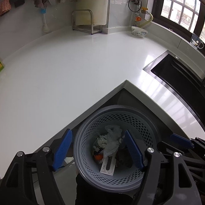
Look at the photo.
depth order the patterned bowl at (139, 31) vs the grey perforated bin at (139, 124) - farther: patterned bowl
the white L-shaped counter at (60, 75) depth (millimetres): 263
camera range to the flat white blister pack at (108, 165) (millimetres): 336
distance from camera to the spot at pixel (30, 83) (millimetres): 244
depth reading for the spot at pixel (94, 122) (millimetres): 297
